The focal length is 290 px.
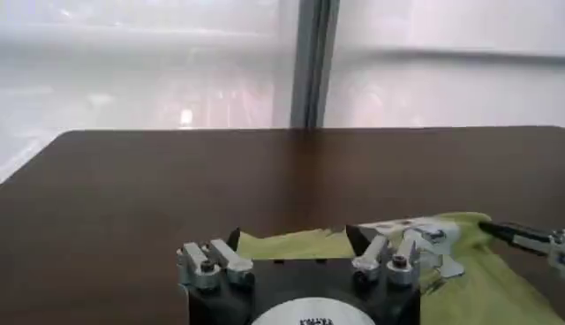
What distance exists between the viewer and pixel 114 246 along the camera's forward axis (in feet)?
1.063

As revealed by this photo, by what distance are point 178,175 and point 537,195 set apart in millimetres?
541

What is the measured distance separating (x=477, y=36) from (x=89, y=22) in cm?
94.3

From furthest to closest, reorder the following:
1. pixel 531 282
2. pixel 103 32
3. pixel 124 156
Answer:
1. pixel 103 32
2. pixel 124 156
3. pixel 531 282

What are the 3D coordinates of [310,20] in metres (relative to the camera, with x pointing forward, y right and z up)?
(0.700, 0.072, 0.342)

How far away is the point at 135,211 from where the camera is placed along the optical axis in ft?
1.233

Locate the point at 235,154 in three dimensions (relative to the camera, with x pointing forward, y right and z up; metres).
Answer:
(0.514, -0.080, 0.015)

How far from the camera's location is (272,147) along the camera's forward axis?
54.1cm

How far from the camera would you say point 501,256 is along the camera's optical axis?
324 mm

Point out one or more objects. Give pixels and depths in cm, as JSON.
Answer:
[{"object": "shirt", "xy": [481, 288], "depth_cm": 27.4}]

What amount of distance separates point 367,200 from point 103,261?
1.091 ft

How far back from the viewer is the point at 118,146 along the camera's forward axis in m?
0.527

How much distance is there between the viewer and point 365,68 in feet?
2.539

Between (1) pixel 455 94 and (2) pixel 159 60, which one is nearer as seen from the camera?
(2) pixel 159 60

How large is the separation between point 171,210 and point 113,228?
0.226 ft

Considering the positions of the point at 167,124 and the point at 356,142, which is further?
the point at 167,124

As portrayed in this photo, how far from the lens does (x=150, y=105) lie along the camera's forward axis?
0.721 metres

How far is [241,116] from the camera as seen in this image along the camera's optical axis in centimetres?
78.1
